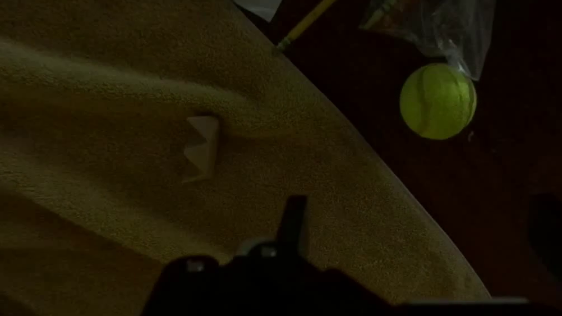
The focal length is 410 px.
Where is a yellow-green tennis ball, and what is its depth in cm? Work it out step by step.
Location: (438, 100)
Edges: (409, 75), (465, 127)
Size in pixels = √((465 - 409)² + (127 - 75)²) = 76 px
Actual size ≈ 6.2 cm
Depth = focal length × actual size / size in pixels = 410 × 6.2 / 76 = 33.4 cm
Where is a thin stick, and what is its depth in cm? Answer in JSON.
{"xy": [328, 2], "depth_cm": 33.1}
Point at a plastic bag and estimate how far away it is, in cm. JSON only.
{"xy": [441, 17], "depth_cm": 30.2}
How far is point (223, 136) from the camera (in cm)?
35.5
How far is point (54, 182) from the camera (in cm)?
34.1
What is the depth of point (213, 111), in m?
0.33
